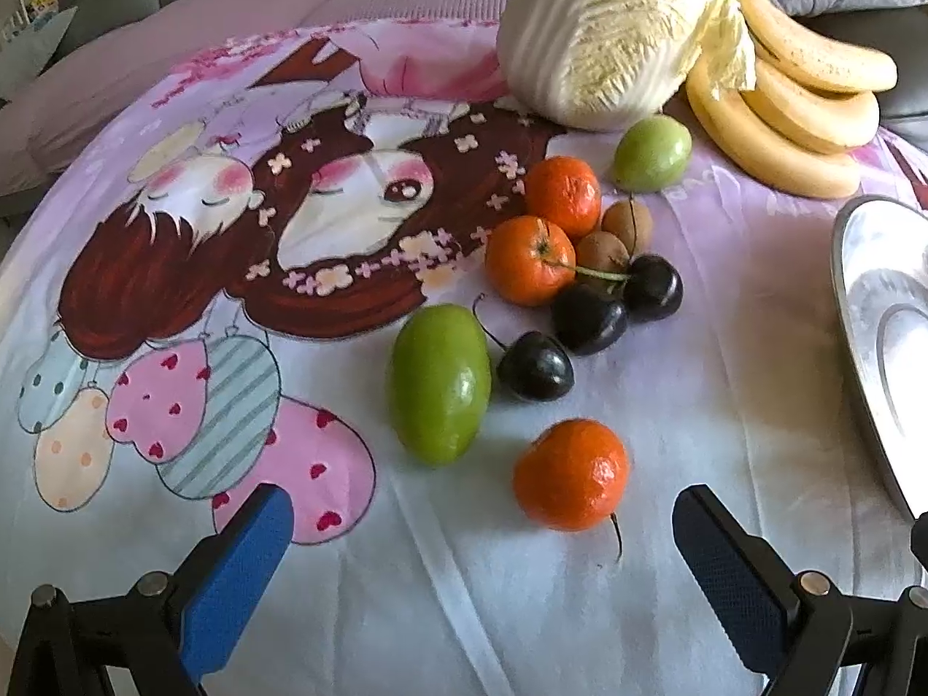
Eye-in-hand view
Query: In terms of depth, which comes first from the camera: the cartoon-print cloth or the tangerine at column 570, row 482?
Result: the tangerine
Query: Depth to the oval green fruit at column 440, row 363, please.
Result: 142 mm
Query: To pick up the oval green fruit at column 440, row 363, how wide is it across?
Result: 35 mm
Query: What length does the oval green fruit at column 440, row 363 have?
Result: 54 mm
